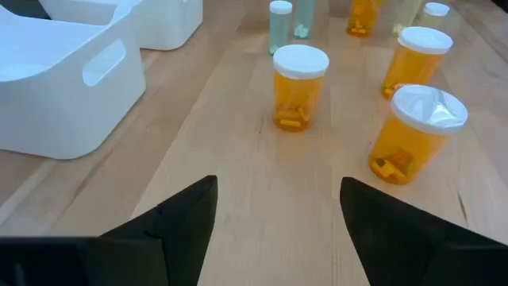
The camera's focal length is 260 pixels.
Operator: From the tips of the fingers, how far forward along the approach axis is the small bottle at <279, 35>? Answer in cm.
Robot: About 26.2 cm.
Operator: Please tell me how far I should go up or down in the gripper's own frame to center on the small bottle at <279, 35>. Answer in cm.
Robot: 7.6 cm up.
